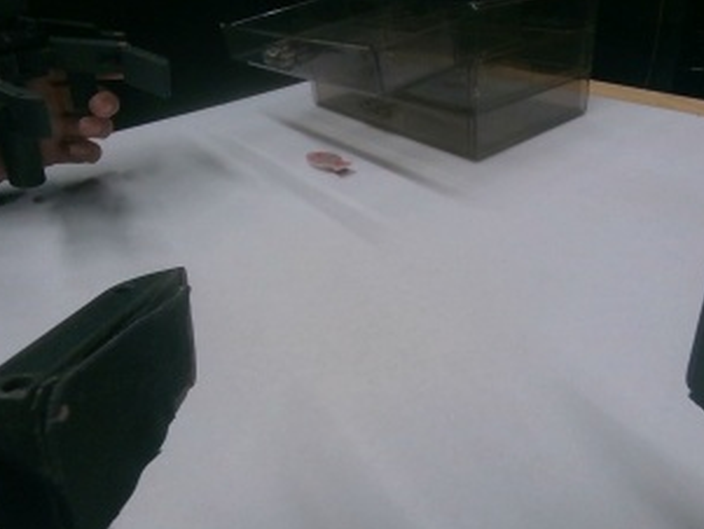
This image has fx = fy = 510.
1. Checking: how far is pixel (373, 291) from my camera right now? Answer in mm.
approximately 255mm
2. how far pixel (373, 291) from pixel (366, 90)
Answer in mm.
approximately 131mm
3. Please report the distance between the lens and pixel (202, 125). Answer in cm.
approximately 52.1cm
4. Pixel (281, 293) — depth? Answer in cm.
approximately 26.5cm
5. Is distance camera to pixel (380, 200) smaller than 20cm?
no
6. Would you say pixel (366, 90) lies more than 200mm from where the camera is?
yes
